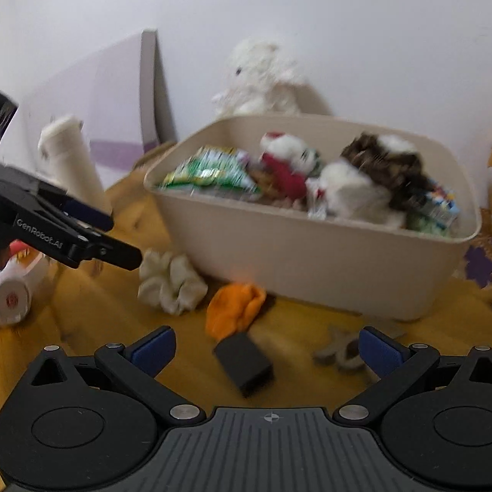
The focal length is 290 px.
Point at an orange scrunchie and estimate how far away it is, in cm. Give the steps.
Location: (233, 307)
Edges: (214, 338), (249, 284)
Size in pixels = √((249 - 214)² + (338 - 284)²) = 64 px
Real size ≈ 6.1 cm
Depth = focal length × real size / size in pixels = 290 × 6.1 / 64 = 27.6 cm
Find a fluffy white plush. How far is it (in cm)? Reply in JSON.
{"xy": [263, 77], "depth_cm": 37.1}
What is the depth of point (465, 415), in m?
0.047
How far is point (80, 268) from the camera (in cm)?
34.3
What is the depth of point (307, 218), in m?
0.185
